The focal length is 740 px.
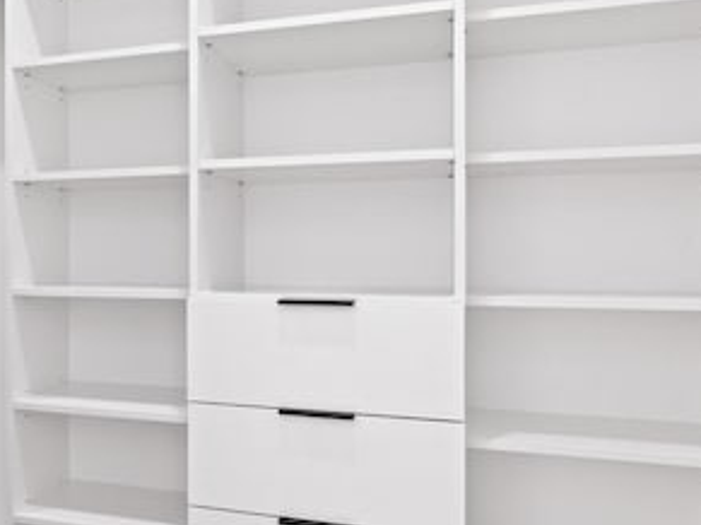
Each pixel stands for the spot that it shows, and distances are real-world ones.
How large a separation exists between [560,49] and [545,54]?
0.03m

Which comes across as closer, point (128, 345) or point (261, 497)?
point (261, 497)

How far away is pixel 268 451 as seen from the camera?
65.1 inches

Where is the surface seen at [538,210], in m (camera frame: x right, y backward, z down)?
(0.44, -1.92, -0.13)

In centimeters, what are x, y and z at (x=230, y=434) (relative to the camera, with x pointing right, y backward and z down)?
(-28, -167, 39)

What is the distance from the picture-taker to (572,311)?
6.27ft

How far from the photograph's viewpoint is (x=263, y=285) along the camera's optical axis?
2.03 m

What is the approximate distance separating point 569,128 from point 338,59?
588 mm

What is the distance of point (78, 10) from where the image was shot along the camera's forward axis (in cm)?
211

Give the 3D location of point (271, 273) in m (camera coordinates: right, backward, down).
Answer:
(-0.23, -2.03, 0.03)

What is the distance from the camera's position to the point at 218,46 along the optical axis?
1776mm

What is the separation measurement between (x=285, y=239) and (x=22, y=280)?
72cm

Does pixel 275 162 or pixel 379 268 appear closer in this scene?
pixel 275 162

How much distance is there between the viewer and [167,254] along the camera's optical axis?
81.7 inches

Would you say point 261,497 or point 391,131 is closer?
point 261,497

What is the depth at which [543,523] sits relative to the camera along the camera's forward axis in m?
1.93

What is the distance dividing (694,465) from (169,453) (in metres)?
1.28

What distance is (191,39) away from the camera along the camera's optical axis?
1.70 meters

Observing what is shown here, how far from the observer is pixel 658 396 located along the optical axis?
188 cm

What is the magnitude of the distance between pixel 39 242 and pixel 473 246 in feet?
3.85

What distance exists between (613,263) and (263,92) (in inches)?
38.7
